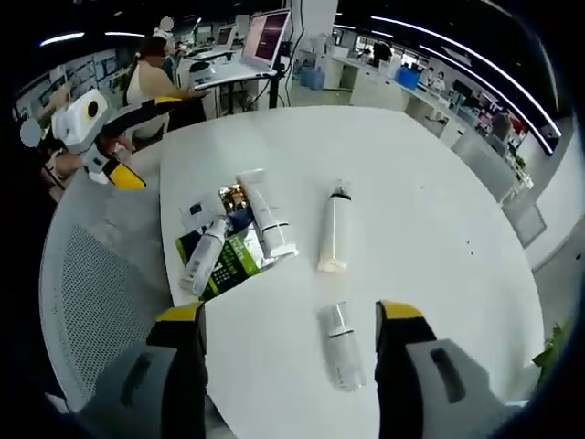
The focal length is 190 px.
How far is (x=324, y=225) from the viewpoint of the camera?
30.5 cm

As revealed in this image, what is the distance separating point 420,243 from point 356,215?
0.146 meters

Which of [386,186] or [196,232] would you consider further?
[386,186]

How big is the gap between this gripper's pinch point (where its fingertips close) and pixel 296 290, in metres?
0.128

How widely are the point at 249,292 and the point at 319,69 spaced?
3.897 metres

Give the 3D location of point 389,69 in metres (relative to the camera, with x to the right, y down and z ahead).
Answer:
(1.369, -2.083, 1.799)

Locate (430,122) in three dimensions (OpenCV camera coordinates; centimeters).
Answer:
(276.2, -192.7, 273.0)

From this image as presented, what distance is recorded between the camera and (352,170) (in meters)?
0.416

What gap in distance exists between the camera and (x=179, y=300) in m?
0.216

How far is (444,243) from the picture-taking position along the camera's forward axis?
0.323 meters

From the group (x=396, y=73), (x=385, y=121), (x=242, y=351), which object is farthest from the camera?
(x=396, y=73)

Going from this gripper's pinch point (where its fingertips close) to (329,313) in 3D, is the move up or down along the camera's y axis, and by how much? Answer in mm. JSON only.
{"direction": "down", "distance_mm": 71}

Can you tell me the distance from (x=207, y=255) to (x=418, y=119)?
3292 mm

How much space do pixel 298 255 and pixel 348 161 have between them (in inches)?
10.96

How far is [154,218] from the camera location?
287 millimetres

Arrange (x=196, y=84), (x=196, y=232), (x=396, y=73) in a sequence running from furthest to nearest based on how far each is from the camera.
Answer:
(x=396, y=73), (x=196, y=84), (x=196, y=232)

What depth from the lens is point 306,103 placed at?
244.0cm

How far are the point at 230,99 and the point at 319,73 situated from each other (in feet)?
7.087

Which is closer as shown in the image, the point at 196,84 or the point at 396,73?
the point at 196,84

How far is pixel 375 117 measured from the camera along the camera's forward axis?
666 millimetres

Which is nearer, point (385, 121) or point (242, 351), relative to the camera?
point (242, 351)

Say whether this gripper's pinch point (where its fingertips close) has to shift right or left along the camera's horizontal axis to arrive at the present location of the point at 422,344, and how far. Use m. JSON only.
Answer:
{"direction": "right", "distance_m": 0.045}

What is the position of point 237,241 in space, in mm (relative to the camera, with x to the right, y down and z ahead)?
(-80, 34, 276)

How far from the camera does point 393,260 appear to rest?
29.0 centimetres

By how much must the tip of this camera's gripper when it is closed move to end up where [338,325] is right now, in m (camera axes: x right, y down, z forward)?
(0.046, 0.072, 0.074)

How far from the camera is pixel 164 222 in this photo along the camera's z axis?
28.4cm

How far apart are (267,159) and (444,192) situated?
510 millimetres
